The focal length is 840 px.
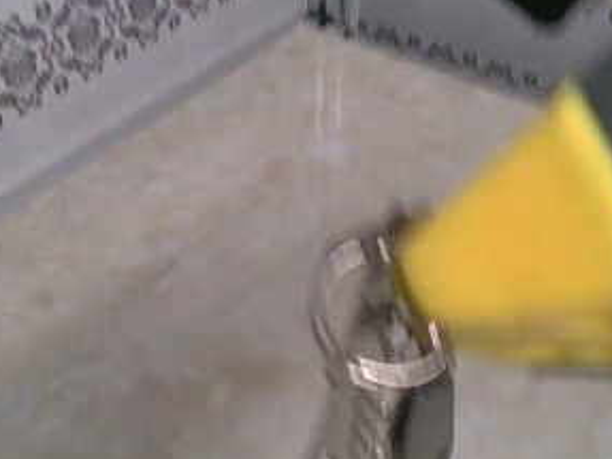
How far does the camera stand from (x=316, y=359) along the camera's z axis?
0.460 metres

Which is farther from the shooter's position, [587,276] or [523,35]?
[523,35]

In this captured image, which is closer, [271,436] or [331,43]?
[271,436]

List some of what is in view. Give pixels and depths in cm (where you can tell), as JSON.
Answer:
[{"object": "small black-headed key", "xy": [423, 451], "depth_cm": 15.9}, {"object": "keyring", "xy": [374, 329]}, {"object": "desk", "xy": [79, 376], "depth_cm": 45.2}]

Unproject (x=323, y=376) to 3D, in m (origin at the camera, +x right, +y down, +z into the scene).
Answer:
(0.009, 0.079, 0.451)

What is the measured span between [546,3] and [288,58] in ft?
1.734

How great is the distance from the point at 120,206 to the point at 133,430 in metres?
0.188

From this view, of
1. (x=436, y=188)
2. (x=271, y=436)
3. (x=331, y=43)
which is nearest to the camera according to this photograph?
(x=271, y=436)

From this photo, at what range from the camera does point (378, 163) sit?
23.60 inches

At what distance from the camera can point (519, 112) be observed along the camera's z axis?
0.646 m

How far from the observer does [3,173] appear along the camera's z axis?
1.942ft

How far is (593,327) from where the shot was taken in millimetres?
132

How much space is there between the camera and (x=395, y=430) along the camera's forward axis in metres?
0.147

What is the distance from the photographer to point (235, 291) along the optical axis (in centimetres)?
50.2

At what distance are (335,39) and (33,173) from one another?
290mm

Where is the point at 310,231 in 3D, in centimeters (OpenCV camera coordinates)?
(0.3, 0.2, 54.4)

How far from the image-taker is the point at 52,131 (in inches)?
24.25

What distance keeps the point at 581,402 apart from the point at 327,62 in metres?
0.378
